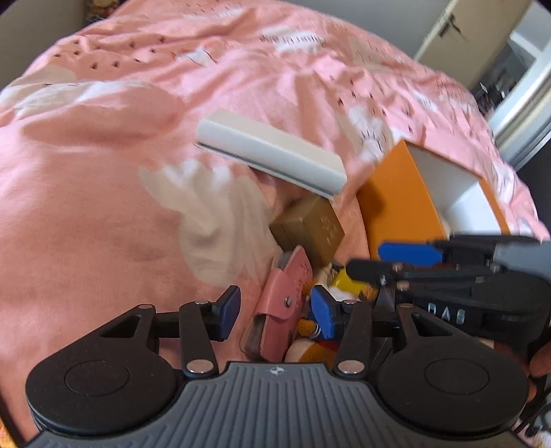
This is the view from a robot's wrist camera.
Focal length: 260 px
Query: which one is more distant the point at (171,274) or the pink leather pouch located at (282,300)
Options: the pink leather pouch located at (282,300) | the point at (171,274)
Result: the pink leather pouch located at (282,300)
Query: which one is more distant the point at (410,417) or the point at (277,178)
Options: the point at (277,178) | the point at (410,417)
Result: the point at (277,178)
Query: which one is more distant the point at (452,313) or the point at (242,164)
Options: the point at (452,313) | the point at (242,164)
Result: the point at (242,164)
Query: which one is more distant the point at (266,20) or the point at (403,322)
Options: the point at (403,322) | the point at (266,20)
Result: the point at (266,20)
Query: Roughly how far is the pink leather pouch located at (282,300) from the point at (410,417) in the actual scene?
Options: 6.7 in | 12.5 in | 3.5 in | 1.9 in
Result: 6.7 in
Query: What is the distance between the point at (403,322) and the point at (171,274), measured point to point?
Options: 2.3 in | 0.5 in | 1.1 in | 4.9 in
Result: 4.9 in
